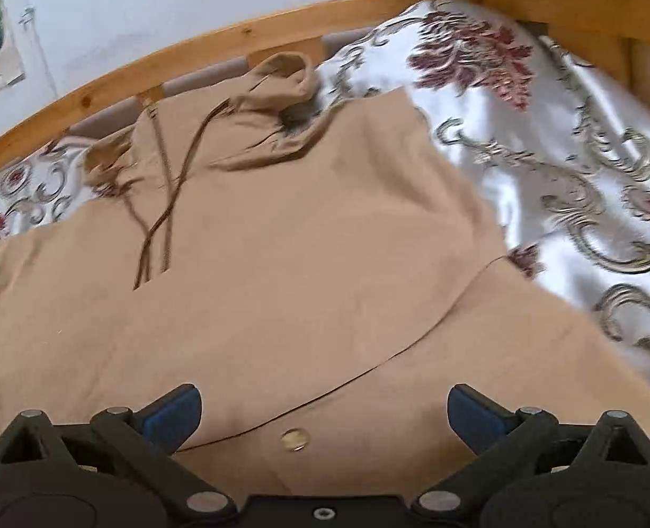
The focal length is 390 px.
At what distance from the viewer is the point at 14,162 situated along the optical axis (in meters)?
0.523

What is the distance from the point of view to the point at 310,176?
376 millimetres

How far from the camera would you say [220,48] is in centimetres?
53.8

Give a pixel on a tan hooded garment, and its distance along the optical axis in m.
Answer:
(278, 267), 0.309 m

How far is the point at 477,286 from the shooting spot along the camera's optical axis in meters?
0.211

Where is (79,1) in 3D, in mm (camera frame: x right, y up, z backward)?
(-434, 479, -488)

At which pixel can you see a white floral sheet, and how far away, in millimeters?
(612,203), 226 millimeters

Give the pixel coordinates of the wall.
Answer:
(95,11)

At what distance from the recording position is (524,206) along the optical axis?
248 millimetres

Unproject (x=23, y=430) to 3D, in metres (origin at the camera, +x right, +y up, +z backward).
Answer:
(-0.071, -0.037, -0.066)

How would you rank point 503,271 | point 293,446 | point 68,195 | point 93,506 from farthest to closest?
point 68,195
point 503,271
point 293,446
point 93,506

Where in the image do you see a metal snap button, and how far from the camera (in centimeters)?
(295, 440), 18.7 centimeters

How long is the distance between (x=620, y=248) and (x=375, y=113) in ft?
0.818

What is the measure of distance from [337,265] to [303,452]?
0.143m

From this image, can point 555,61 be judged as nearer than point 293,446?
No

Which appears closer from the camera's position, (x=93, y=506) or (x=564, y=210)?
(x=93, y=506)

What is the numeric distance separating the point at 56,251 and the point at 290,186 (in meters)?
0.303

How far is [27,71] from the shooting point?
528 millimetres

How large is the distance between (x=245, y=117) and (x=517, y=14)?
1.314 ft

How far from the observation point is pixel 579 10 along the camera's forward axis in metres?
0.308

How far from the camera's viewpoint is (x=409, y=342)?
0.210m
